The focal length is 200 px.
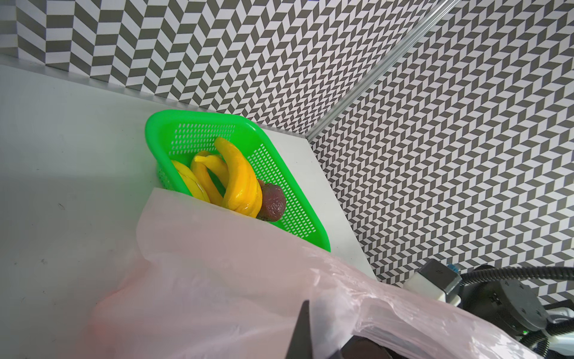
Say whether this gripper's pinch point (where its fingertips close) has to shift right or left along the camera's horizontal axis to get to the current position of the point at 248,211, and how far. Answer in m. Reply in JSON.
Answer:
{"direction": "left", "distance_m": 0.114}

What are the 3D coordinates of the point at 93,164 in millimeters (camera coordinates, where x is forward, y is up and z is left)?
(312, 45, 336)

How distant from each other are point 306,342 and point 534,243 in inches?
33.55

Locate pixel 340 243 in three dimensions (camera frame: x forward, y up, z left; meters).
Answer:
(0.714, -0.159, -0.116)

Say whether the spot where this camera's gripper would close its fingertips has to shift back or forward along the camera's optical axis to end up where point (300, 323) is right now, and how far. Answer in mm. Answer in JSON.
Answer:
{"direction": "back", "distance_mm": 18}

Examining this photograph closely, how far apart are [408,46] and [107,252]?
3.085 ft

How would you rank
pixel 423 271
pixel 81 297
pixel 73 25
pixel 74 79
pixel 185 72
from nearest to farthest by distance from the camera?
pixel 423 271
pixel 81 297
pixel 73 25
pixel 74 79
pixel 185 72

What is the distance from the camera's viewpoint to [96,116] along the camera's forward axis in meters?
0.344

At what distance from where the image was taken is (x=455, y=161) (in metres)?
0.671

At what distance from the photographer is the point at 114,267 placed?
0.899 feet

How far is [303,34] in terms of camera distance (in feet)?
1.659

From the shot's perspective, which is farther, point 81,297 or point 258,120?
point 258,120

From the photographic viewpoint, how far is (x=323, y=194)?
0.792 m

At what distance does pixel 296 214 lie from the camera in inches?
20.06

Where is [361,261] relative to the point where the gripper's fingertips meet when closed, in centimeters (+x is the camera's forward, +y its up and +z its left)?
(66.7, -18.1, -20.2)

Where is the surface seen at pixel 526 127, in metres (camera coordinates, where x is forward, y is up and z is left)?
(0.575, 0.189, -0.626)

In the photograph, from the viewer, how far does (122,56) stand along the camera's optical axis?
368mm

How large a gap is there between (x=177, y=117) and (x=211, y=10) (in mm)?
207

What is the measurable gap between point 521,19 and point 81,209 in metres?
1.066

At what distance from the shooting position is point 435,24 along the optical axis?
65.8cm

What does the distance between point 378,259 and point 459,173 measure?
0.425 metres

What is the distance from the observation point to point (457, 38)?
63.7cm

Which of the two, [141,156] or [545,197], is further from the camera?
[545,197]

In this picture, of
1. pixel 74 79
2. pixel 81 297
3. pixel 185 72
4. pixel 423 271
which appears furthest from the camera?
pixel 185 72

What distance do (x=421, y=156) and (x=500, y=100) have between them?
0.246 meters

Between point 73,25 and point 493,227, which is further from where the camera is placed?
point 493,227

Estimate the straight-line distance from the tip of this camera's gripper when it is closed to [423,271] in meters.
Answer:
0.162
